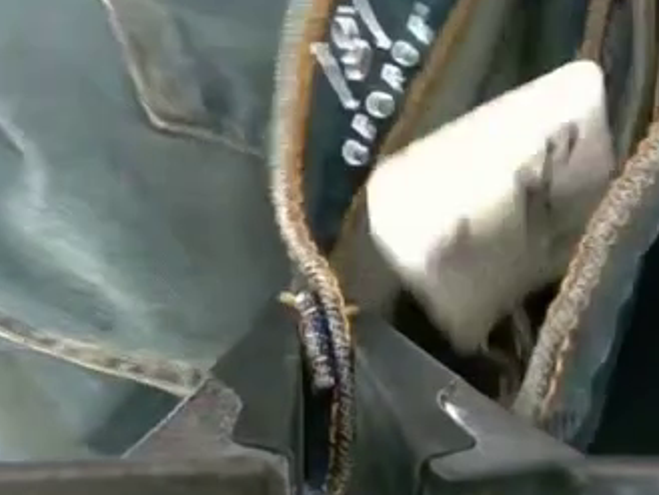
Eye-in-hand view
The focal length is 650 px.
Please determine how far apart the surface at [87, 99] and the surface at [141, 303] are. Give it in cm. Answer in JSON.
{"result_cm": 6.7}
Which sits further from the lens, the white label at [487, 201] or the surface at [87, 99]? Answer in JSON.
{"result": "surface at [87, 99]"}
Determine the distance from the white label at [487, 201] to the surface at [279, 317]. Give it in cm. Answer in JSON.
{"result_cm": 4.3}
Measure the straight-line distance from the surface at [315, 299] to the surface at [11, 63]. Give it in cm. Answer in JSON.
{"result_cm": 15.3}
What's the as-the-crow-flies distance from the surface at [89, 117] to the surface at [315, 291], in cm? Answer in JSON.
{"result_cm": 12.6}
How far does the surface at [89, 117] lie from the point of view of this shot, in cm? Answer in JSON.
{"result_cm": 19.2}
